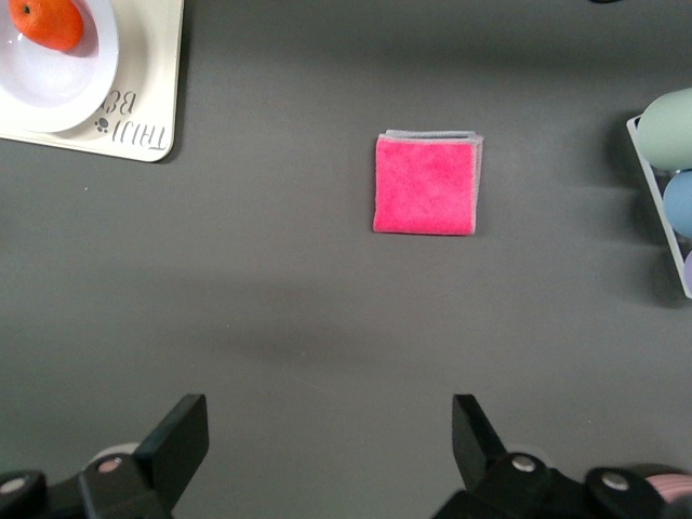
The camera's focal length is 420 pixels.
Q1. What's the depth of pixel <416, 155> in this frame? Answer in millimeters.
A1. 490 mm

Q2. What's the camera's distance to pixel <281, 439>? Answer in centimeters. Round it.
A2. 60 cm

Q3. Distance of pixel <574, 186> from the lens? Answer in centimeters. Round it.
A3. 49 cm

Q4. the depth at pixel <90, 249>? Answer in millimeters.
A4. 594 mm

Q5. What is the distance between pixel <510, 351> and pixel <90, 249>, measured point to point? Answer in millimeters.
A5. 594 mm

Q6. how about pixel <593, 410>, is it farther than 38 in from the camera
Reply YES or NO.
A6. NO

